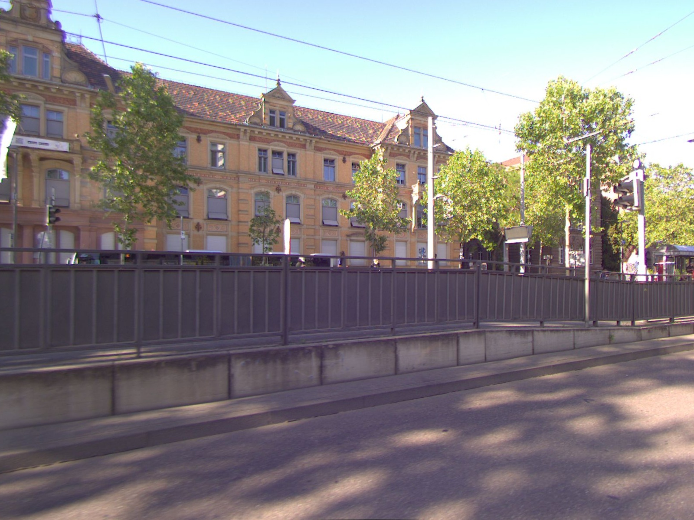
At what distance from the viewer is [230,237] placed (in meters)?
39.6

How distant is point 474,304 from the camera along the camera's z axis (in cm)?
603

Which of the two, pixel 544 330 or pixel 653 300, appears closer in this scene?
pixel 544 330

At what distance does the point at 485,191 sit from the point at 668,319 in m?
25.1

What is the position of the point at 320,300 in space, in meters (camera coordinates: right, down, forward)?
(-0.30, 0.44, 4.96)

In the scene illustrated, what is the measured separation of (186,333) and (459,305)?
3.55 metres

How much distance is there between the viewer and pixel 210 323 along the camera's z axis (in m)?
4.40

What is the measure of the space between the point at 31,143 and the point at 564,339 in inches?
1398

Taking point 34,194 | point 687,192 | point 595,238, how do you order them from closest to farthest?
point 34,194, point 687,192, point 595,238

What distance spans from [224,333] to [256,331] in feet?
1.12

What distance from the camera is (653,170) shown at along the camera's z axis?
171 feet

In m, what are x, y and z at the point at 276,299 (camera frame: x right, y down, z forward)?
(-0.76, 0.41, 4.69)

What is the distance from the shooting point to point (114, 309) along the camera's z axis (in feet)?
13.2

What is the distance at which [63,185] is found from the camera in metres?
32.4

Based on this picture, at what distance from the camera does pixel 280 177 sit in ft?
136

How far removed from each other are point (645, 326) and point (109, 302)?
8747mm

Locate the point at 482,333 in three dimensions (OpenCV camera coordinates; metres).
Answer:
(1.93, 1.00, 5.92)

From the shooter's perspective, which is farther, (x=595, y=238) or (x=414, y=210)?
(x=595, y=238)

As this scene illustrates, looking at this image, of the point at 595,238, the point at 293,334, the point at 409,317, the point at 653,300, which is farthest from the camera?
the point at 595,238

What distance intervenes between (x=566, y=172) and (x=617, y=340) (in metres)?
20.2

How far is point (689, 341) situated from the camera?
7.63 meters

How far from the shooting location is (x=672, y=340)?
7324mm

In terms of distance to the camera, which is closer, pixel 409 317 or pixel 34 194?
pixel 409 317
